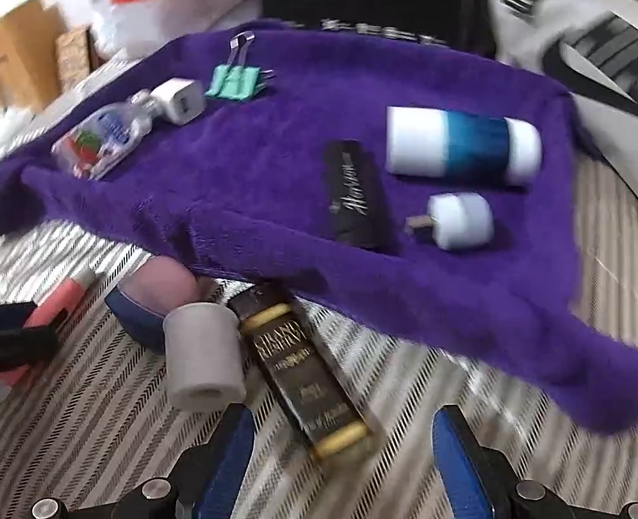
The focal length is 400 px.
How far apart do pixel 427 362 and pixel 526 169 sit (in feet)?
0.36

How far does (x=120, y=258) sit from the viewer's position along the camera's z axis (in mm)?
193

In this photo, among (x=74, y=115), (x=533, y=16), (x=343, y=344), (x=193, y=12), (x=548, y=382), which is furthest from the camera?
(x=193, y=12)

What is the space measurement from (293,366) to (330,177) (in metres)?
0.10

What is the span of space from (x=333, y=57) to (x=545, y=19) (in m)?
0.16

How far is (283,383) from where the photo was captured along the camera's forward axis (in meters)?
0.13

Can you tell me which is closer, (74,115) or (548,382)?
(548,382)

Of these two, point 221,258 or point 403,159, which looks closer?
point 221,258

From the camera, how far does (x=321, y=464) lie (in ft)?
0.38

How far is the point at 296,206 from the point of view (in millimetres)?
195

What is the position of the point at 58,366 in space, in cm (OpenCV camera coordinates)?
(-12.6, 4.6, 15.5)

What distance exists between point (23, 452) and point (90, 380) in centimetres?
5.2

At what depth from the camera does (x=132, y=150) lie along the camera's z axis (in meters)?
0.24

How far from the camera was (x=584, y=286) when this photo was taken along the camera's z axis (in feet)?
0.52

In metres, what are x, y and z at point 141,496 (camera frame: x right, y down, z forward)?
(-0.039, 0.048, 0.066)

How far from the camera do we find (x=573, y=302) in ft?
0.35

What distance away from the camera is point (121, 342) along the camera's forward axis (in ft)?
0.53

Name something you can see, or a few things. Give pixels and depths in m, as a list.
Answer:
- pink-and-blue case (156,293): 0.151 m
- black-and-gold box (303,370): 0.135 m
- grey cylinder (204,354): 0.127 m
